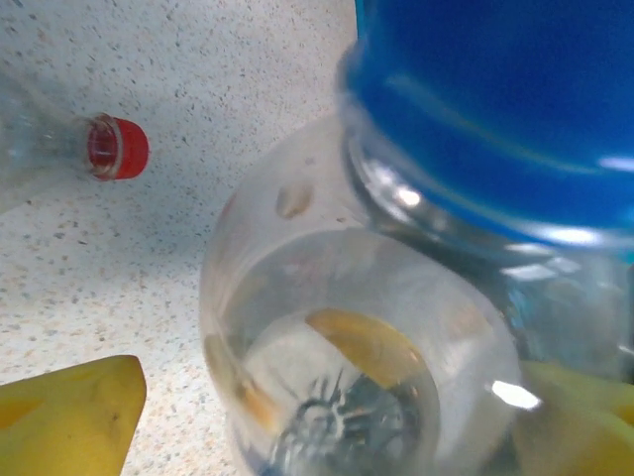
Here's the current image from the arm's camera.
### Suppose a robot drags the long red-labelled bottle near (47,143) a little to the left. Relative to the image, is that away from the centre or toward the centre?
(A) away from the centre
(B) toward the centre
A

### Sliding the long red-labelled bottle near (47,143) straight sideways out of the frame, which way is the longer trip, left or right?
(A) right
(B) left
A

